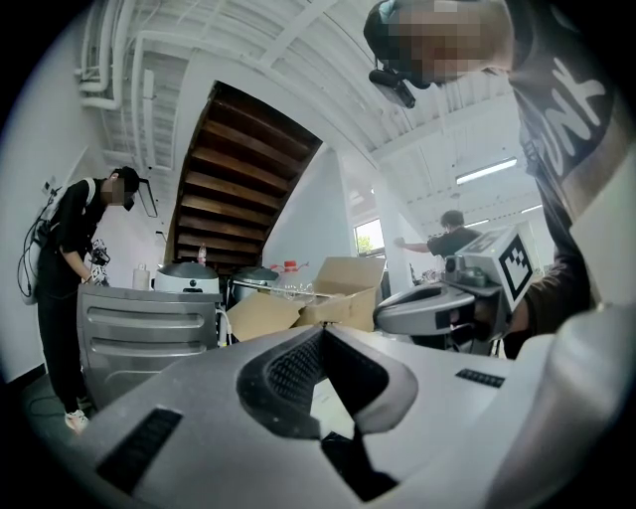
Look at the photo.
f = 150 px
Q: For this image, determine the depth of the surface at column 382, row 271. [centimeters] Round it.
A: Estimated at 102 centimeters.
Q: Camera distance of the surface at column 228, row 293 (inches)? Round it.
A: Roughly 59 inches from the viewpoint.
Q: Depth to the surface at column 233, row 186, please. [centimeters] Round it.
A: 153 centimeters.
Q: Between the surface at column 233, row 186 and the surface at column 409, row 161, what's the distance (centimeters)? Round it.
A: I get 257 centimeters.
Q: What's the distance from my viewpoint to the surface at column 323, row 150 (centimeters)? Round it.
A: The camera is 172 centimeters from the surface at column 323, row 150.
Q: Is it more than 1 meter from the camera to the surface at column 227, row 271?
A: Yes.
